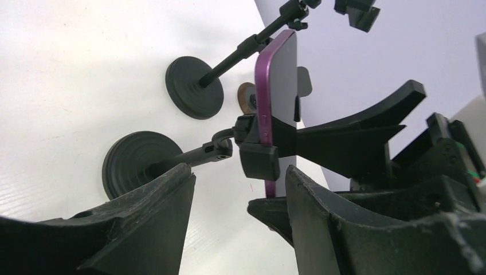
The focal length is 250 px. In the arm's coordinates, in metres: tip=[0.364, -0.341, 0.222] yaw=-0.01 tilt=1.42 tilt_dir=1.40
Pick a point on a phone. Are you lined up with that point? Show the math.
Phone: at (275, 67)
Where the gripper would land if it went straight down: (109, 211)
Gap right in the image ≈ -0.012 m, after correcting for the viewing angle (in raw pixels, the point is right of the landing spot)
Gap up in the image ≈ 0.045 m
Image right, in the arm's axes = (cos(yaw), sin(yaw)) = (cos(-0.01), sin(-0.01)) = (1.000, -0.010)
Image up, in the arm's axes = (-sin(yaw), cos(yaw)) = (0.010, 1.000)
Move = gap right * image right + gap up * image up = -0.012 * (1.000, -0.010) + 0.045 * (0.010, 1.000) = (-0.012, 0.045) m
Goal = tip + move = (0.364, -0.341) + (-0.012, 0.045) = (0.352, -0.296) m
Distance to move = sqrt((-0.012)^2 + 0.045^2) = 0.047 m
Lined up (within 0.02 m)? 0.047 >= 0.02, so no
